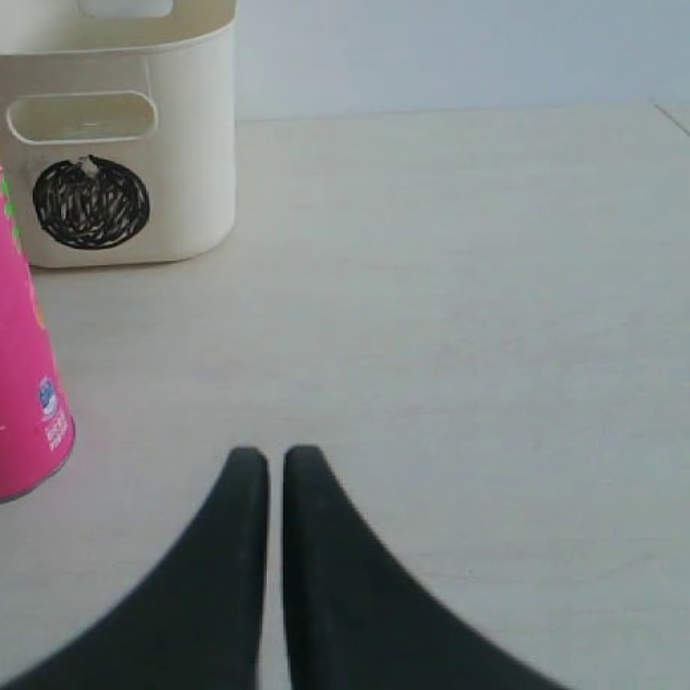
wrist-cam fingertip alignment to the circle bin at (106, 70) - 88 mm to the left; 50 mm up
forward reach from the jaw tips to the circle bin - 299 mm
